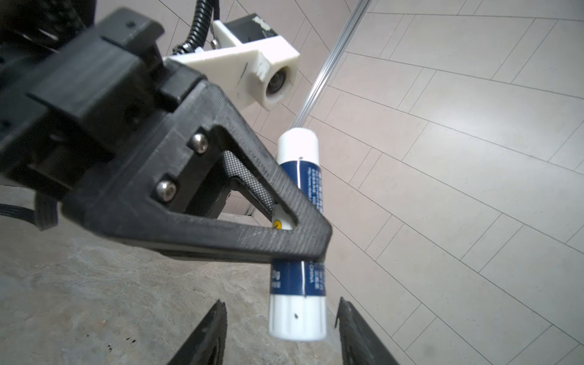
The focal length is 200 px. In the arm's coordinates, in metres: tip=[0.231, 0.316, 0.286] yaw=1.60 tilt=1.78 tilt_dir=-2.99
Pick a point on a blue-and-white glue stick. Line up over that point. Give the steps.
Blue-and-white glue stick: at (298, 285)
Where the gripper would land: (278, 314)
Error right in the picture ≈ -0.002 m
Error up in the picture ≈ -0.008 m (measured in the arm's xy plane; from this camera angle, the point appears above the landing spot)
Picture right, in the arm's axes = (cos(yaw), sin(yaw)) = (cos(1.60), sin(1.60)) = (-0.029, 1.000)
Picture up, in the arm's axes = (-sin(yaw), cos(yaw)) = (-1.000, -0.029)
Move = error right * picture right + error up * picture up = -0.002 * (-0.029, 1.000) + (-0.008) * (-1.000, -0.029) = (0.008, -0.002) m
New position = tip + move = (0.231, 0.316) + (0.008, -0.002) = (0.239, 0.314) m
Distance to move = sqrt(0.008^2 + (-0.002)^2) = 0.008 m
Lined up already (within 0.02 m)? 0.008 < 0.02, so yes
